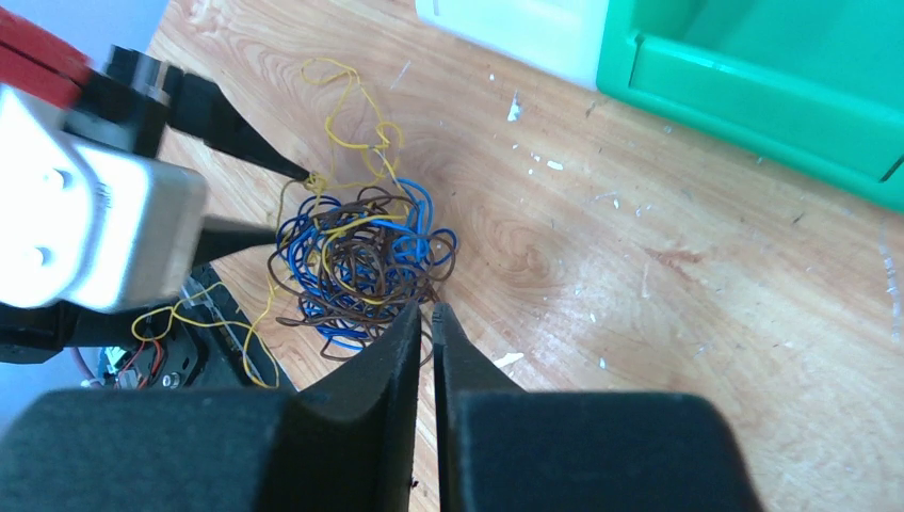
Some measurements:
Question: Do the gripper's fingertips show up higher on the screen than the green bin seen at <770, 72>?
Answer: no

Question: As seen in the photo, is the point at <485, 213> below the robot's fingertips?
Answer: no

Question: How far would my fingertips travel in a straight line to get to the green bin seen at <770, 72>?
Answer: 5.5 in

